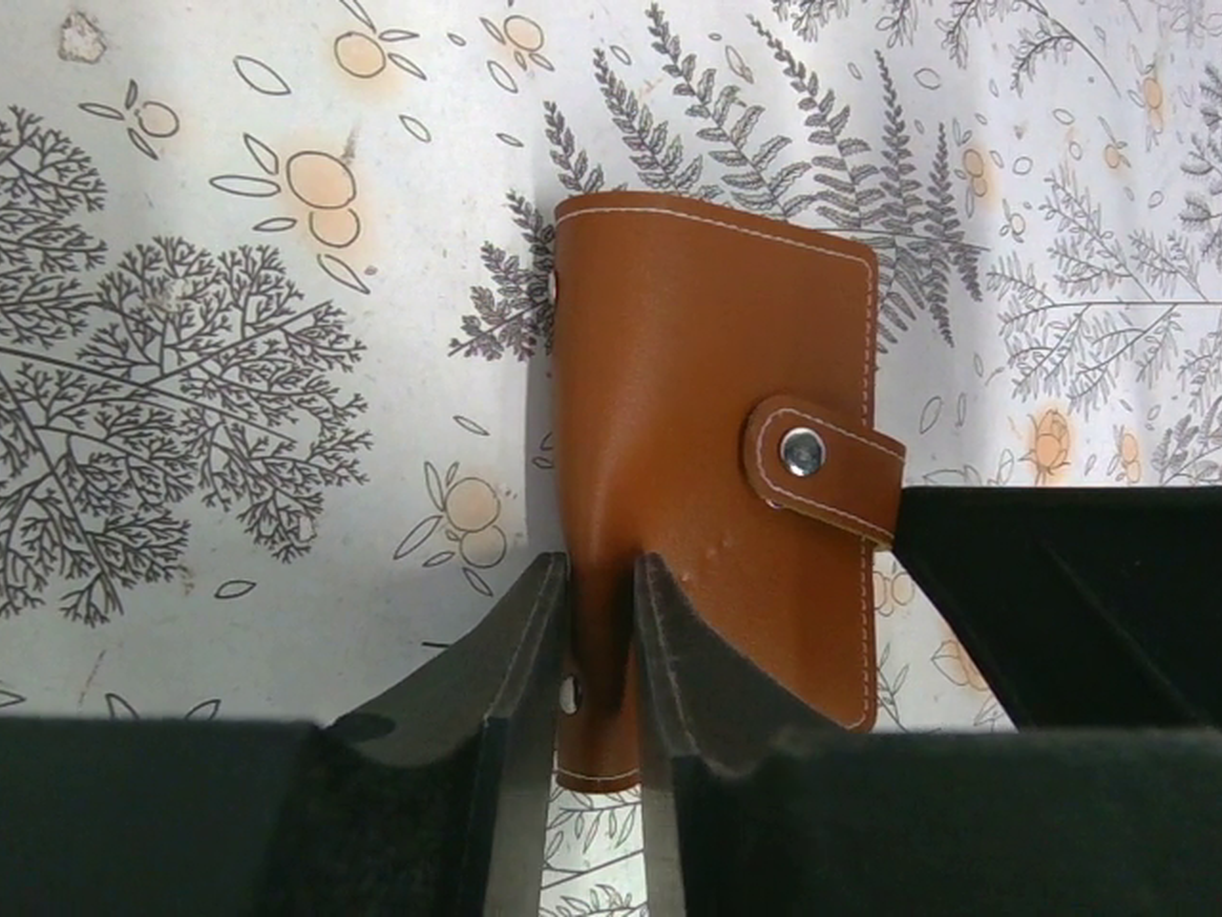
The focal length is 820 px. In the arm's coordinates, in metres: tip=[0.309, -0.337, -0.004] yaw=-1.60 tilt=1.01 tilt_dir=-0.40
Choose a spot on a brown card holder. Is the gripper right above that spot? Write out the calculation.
Brown card holder: pixel (715, 300)
Where the gripper would land: (596, 570)
Offset right in the image ≈ 0.020 m
Offset up in the image ≈ 0.050 m
Image right, in the arm's axes = (cos(yaw), sin(yaw)) = (cos(-1.60), sin(-1.60)) = (-0.029, -1.000)
Image up, in the arm's axes = (-sin(yaw), cos(yaw)) = (1.000, -0.029)
Move = offset right × image right + offset up × image up = 0.020 × (-0.029, -1.000) + 0.050 × (1.000, -0.029) = (0.049, -0.021) m
Target = tip + move = (0.309, -0.337) + (0.049, -0.021) = (0.358, -0.358) m
Distance to move = √(0.049² + (-0.021)²) = 0.053 m
Lined up (within 0.02 m)? 0.053 ≥ 0.02, so no
